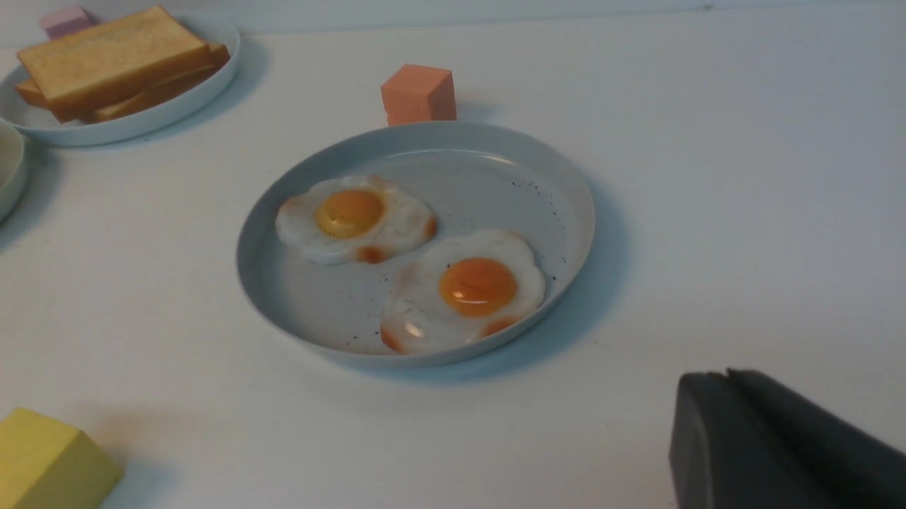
Suppose the orange block at column 416, row 90 is to be moved into the yellow block at column 61, row 474's column of the photo. Is the needed shift toward the right?
A. no
B. yes
A
If a function returns true when its first argument is farther from the camera, does `check(the orange block at column 416, row 90, the yellow block at column 61, row 474)` return true?
A. yes
B. no
A
If I put my fingers on the left side of the yellow block at column 61, row 474, from the camera's view, are they between the yellow block at column 61, row 474 and the orange block at column 416, row 90?
A. yes
B. no
B
Suppose a lens blur is added that grows stronger with distance from the camera. Which of the yellow block at column 61, row 474 or the orange block at column 416, row 90 would be less blurred?
A. the yellow block
B. the orange block
A
Which of the yellow block at column 61, row 474 or the orange block at column 416, row 90 would a wiper moving upward from the image's bottom border reach sooner?
A. the orange block
B. the yellow block
B
